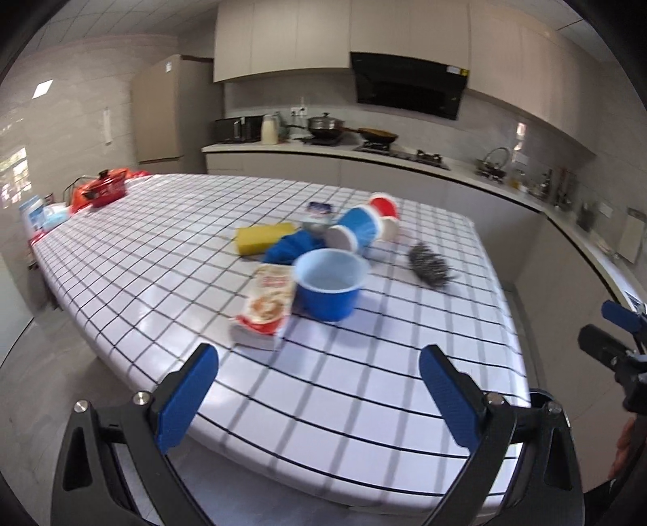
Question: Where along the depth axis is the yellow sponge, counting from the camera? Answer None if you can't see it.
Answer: 37.6 cm

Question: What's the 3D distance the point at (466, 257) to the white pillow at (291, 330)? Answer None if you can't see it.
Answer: None

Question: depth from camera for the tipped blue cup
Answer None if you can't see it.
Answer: 35.8 cm

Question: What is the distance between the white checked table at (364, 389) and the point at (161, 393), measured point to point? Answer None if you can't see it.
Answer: 18.7 cm

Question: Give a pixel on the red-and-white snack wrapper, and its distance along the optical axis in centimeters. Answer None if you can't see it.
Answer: (267, 304), 25.6 cm

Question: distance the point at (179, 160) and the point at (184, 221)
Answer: 178.9 cm

